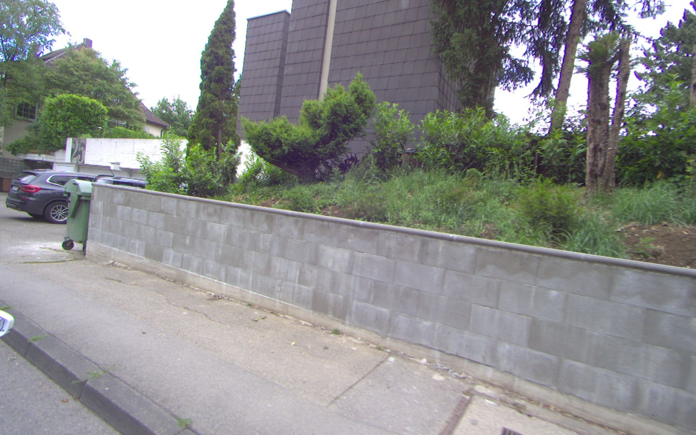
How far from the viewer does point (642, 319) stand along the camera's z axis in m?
2.63

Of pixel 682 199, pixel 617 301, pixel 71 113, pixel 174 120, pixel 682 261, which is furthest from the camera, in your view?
pixel 174 120

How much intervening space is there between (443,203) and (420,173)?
1.22 meters

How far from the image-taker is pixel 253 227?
4.63m

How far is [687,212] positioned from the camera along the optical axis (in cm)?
420

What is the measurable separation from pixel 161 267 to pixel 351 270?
136 inches

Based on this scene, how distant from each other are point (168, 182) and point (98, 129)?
16683 mm

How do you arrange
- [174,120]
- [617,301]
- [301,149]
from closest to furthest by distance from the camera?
[617,301]
[301,149]
[174,120]

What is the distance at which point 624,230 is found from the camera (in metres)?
3.97

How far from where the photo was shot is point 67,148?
19.6m

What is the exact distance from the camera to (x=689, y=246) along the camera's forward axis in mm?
3686

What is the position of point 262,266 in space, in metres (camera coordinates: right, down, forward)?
(-1.11, 0.48, 4.55)

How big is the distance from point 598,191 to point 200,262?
5751 mm

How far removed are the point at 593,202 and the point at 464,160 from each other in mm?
3200

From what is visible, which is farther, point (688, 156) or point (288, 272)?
point (688, 156)

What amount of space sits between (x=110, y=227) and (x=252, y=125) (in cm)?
317

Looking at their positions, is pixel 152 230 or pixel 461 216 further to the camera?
pixel 152 230

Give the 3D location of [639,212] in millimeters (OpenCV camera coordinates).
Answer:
(3545, -176, 4372)

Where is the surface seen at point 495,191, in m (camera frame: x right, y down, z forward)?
(2.51, -0.58, 6.14)

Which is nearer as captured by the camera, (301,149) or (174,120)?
(301,149)

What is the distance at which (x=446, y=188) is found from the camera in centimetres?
618

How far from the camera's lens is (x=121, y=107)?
2560 centimetres

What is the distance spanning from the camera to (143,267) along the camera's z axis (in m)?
5.90
